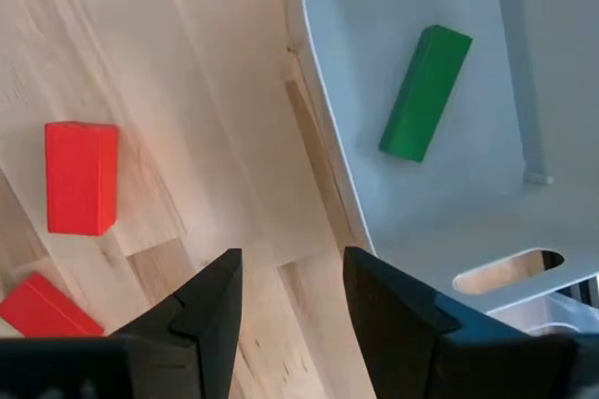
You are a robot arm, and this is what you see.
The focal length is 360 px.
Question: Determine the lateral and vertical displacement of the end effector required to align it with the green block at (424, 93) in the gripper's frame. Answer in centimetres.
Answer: right by 8.4, up by 4.0

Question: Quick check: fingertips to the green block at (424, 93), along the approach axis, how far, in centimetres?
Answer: 12.4

